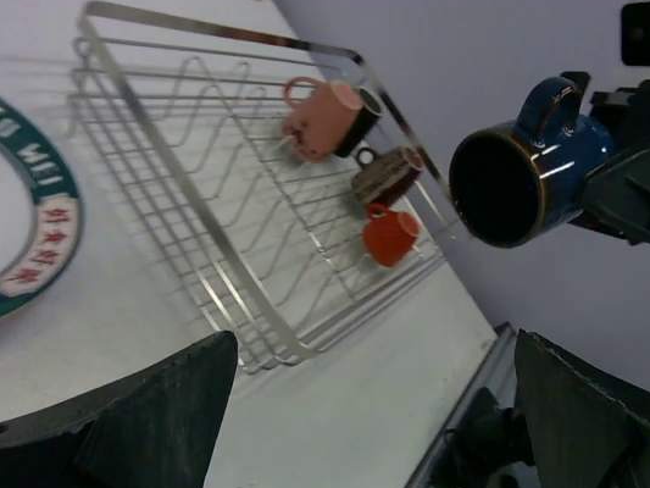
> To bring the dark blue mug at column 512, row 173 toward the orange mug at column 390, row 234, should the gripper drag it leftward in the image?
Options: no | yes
yes
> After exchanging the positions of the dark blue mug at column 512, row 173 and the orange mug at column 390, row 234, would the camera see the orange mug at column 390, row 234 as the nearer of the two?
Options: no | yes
yes
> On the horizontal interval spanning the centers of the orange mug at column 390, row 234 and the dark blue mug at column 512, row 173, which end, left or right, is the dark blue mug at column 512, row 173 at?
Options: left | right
right
